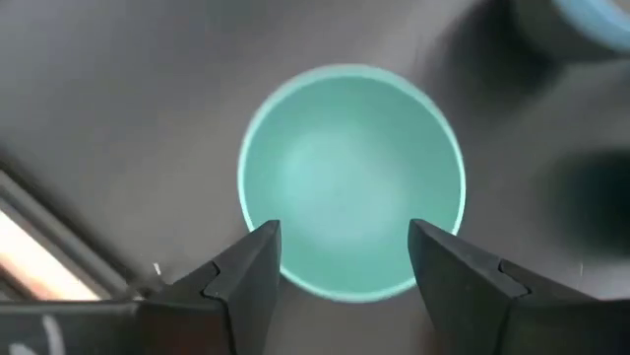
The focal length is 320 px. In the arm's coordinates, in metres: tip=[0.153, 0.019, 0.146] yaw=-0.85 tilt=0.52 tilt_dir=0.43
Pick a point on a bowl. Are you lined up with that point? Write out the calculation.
Bowl: pixel (349, 168)
Going straight down, the gripper lands at: (302, 231)
Error right in the image ≈ 0.041 m
Error up in the image ≈ 0.052 m
Image right, in the arm's axes = (cos(yaw), sin(yaw)) = (cos(-0.85), sin(-0.85)) = (0.660, -0.751)
Image up, in the arm's axes = (-sin(yaw), cos(yaw)) = (0.751, 0.660)
Move = error right * image right + error up * image up = 0.041 * (0.660, -0.751) + 0.052 * (0.751, 0.660) = (0.066, 0.004) m
Goal = tip + move = (0.153, 0.019) + (0.066, 0.004) = (0.219, 0.023) m
Length of the move = sqrt(0.066^2 + 0.004^2) = 0.066 m
Lined up (within 0.02 m)? 0.066 >= 0.02, so no
